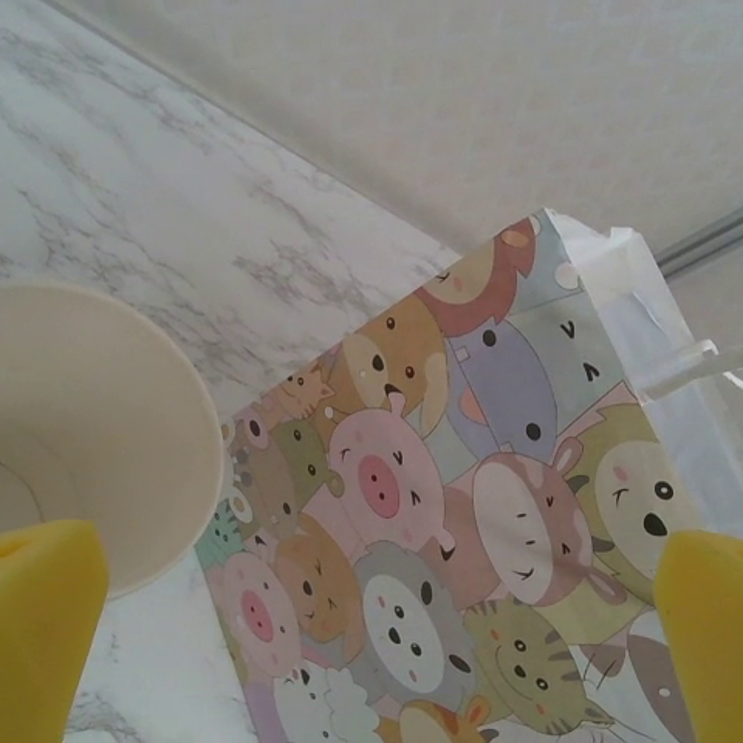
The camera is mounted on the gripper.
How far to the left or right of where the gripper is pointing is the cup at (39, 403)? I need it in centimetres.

Left: 11.4 centimetres

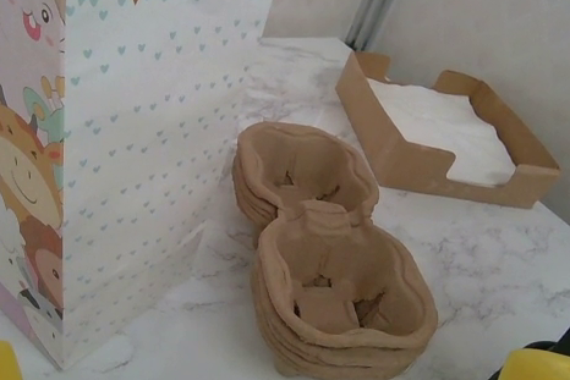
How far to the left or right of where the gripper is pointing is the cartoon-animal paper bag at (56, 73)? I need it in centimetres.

Left: 6.6 centimetres

